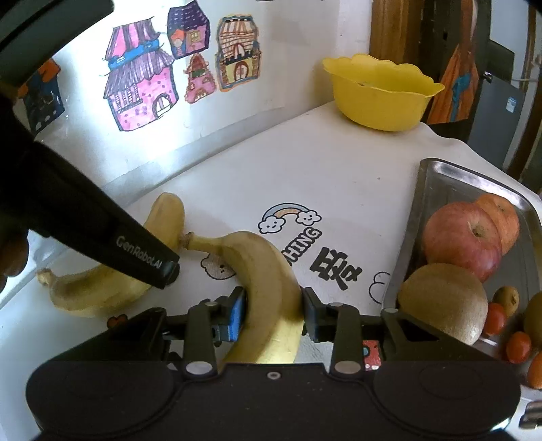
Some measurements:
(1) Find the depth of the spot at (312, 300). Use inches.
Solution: 4.5 inches
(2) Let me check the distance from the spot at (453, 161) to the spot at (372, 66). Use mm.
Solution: 255 millimeters
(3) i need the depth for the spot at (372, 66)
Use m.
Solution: 0.410 meters
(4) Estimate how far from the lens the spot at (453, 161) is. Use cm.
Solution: 33.3 centimeters
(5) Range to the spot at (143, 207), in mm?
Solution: 240 millimeters
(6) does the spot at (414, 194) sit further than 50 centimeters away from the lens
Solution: no
